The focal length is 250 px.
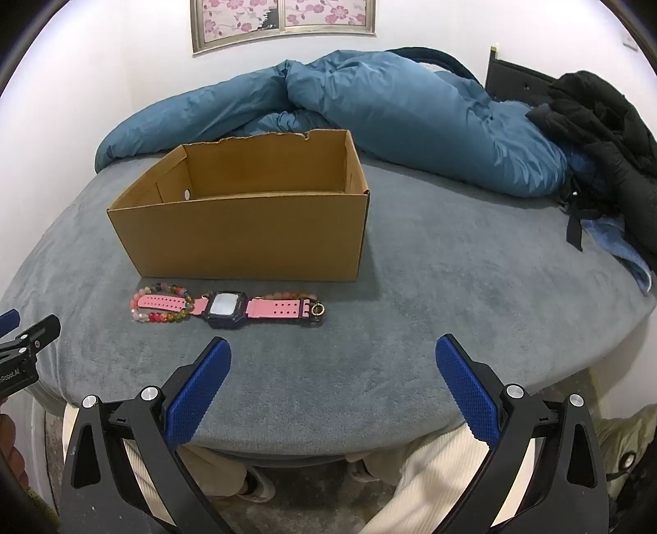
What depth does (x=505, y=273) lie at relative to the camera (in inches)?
11.76

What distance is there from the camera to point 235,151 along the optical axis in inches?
14.47

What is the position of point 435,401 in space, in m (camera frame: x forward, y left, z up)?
(0.185, -0.086, -0.113)

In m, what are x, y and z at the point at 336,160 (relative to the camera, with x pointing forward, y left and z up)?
(0.387, -0.003, 0.180)

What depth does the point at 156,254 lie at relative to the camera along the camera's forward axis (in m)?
0.247

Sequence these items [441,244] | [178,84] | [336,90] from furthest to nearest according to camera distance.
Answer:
[178,84] → [336,90] → [441,244]

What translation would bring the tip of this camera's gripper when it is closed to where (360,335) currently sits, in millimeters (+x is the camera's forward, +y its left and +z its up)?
(104, -23, -25)

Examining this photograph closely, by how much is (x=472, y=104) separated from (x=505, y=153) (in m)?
0.355

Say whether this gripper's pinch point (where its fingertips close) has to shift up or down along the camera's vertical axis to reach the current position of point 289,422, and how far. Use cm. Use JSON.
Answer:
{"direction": "down", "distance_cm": 8.5}

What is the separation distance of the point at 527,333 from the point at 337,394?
0.755 ft

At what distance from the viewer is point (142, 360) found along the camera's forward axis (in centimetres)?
19.6

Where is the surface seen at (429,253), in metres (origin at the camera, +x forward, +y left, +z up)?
(0.324, -0.127, 0.023)

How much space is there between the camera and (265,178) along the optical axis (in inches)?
15.97

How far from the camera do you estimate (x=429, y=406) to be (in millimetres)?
182

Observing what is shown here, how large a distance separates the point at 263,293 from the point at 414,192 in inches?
13.03

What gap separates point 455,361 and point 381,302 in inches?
7.04

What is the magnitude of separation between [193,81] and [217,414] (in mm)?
2162

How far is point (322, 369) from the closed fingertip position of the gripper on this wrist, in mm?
94

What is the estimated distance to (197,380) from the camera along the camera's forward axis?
0.073m

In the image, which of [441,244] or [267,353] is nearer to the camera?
[267,353]

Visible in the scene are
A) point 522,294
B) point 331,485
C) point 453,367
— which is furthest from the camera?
point 331,485

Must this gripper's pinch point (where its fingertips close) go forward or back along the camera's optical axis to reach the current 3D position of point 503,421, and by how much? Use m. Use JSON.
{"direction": "back", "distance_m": 0.077}

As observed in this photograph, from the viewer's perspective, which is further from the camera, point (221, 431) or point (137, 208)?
point (137, 208)

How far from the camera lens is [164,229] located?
0.721 ft

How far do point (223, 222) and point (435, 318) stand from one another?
233mm

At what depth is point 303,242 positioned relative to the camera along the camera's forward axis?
24.0 cm

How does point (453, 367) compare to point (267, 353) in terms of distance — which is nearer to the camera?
point (453, 367)
